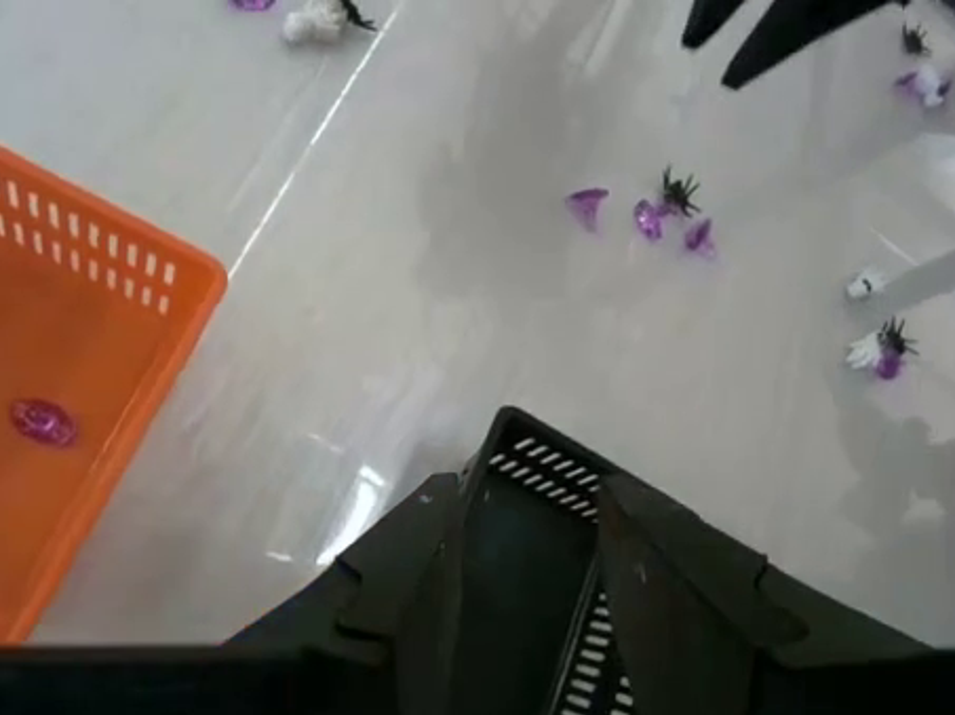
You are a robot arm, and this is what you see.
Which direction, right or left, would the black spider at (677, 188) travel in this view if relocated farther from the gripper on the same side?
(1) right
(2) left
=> (1) right
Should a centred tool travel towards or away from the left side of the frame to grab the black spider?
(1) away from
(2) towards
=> (1) away from
